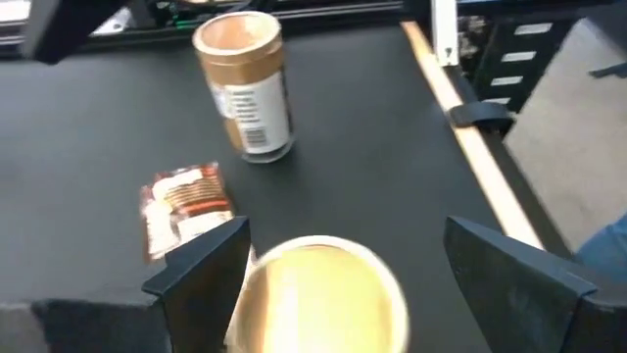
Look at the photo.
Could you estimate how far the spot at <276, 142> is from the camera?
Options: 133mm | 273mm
273mm

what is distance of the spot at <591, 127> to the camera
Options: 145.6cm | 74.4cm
145.6cm

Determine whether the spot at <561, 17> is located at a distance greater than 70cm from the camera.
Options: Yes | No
No

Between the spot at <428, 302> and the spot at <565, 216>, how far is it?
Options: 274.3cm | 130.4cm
130.4cm

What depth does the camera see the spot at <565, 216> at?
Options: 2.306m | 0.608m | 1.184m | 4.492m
1.184m

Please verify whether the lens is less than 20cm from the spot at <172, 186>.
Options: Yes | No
No

